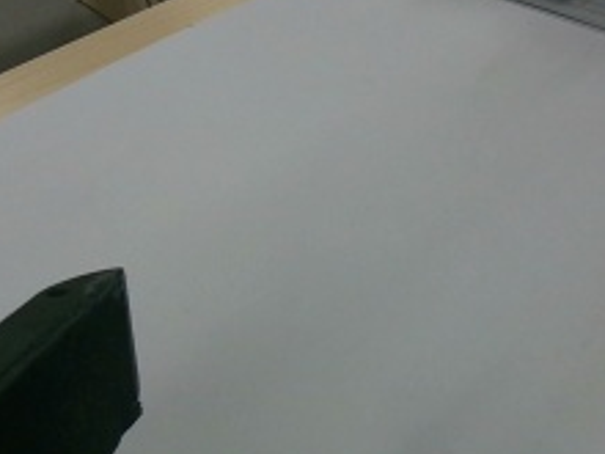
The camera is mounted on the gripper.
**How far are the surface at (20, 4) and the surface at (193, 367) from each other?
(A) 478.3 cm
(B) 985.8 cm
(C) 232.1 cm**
(C)

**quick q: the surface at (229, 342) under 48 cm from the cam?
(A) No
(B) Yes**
(B)

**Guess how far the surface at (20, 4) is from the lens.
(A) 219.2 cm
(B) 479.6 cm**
(A)

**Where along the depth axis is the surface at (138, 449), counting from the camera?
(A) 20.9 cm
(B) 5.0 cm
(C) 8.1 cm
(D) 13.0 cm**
(A)

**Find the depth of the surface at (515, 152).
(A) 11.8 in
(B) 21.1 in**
(A)

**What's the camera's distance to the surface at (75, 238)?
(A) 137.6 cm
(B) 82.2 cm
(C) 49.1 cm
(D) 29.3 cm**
(D)

